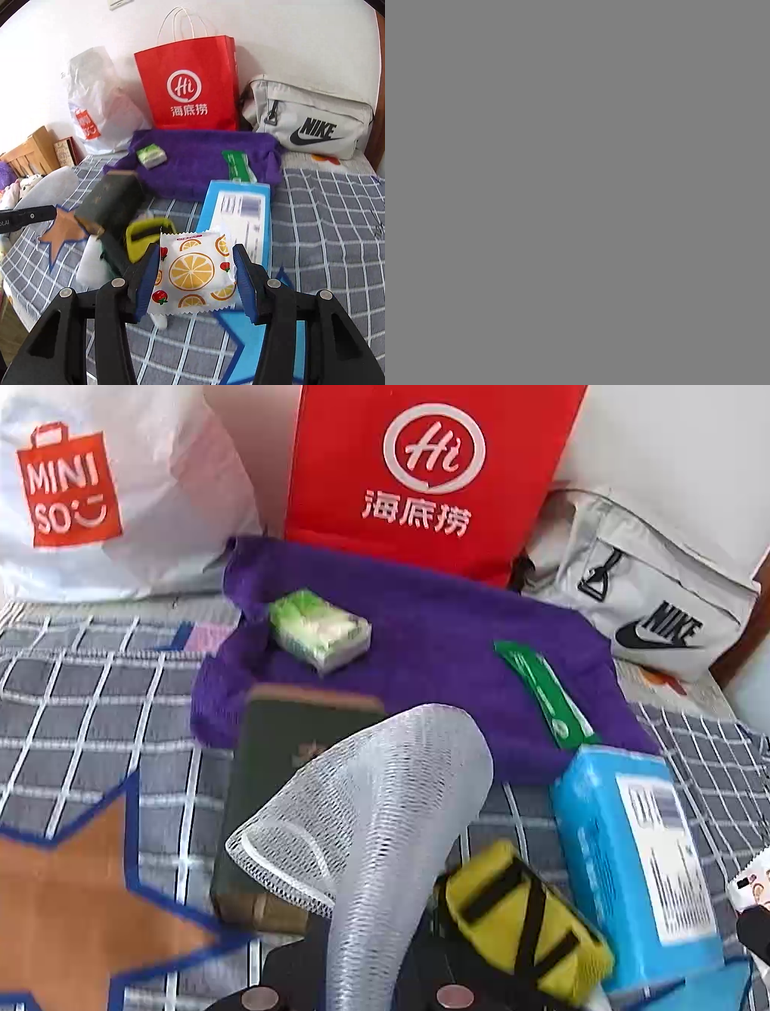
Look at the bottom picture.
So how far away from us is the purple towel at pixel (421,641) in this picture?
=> roughly 40.4 cm
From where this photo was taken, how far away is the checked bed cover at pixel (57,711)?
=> roughly 27.0 cm
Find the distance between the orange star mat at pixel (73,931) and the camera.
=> roughly 17.9 cm
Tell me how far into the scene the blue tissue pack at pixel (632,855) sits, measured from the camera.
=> roughly 23.8 cm
